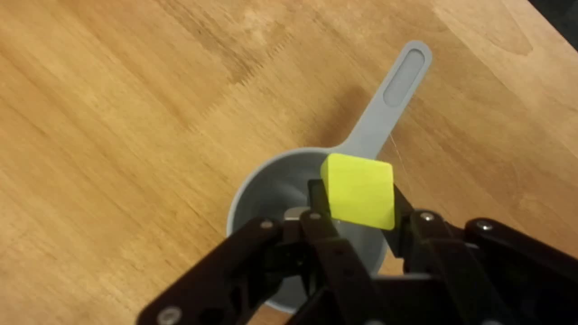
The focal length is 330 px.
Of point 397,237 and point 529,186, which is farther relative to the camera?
point 529,186

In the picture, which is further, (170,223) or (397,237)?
(170,223)

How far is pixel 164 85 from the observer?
0.225 m

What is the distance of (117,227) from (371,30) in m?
0.226

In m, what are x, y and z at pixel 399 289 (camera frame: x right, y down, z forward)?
(0.030, 0.035, 0.092)

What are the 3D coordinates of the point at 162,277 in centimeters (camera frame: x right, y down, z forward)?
(-8.3, 7.4, 21.5)

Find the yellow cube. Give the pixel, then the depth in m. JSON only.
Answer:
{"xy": [361, 192], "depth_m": 0.148}

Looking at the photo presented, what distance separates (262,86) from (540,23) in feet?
0.783

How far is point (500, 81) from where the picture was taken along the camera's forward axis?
0.869ft

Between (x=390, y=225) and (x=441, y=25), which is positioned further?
(x=441, y=25)

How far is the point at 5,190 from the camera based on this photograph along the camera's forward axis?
20.5 cm

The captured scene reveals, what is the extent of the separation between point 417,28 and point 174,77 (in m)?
0.186

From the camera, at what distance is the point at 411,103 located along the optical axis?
0.251m

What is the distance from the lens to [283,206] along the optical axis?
0.219m

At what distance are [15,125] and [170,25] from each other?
0.385 feet

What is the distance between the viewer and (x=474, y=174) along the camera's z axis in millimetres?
255

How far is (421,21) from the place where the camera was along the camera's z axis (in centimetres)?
25.8

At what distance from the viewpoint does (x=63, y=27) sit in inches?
8.58
